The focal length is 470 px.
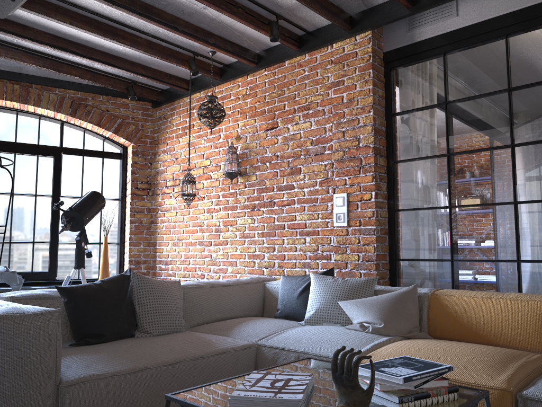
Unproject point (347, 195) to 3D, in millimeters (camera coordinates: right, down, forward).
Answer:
(597, -84, 3662)

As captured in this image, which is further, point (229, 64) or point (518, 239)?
point (229, 64)

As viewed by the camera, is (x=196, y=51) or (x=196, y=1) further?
(x=196, y=51)

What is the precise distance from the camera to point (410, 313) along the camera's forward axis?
2.70m

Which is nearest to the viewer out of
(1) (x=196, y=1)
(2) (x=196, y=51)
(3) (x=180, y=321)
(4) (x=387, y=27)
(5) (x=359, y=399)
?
(5) (x=359, y=399)

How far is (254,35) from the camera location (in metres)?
4.05

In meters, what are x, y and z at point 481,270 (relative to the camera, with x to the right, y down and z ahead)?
(1.41, 0.42, 3.14)

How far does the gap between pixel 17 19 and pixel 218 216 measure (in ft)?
7.79

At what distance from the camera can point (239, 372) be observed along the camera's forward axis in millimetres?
2504

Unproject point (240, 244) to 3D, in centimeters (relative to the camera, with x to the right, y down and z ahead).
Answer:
(-29, 35, 442)

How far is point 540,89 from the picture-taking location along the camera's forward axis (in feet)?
9.76

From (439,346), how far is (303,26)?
2757mm

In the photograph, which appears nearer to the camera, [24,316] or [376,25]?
[24,316]

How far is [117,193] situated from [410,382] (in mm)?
42402

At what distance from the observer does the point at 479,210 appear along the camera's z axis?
3.18 metres

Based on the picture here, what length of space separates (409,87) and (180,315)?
2.37m

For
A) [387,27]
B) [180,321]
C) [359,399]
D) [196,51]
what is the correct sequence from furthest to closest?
1. [196,51]
2. [387,27]
3. [180,321]
4. [359,399]

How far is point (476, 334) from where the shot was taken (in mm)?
2571

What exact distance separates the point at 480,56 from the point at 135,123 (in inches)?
148

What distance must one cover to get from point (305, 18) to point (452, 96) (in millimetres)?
1310

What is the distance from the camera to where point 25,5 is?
336cm

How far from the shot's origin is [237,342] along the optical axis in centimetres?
263

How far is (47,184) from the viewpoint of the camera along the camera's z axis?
39.4m
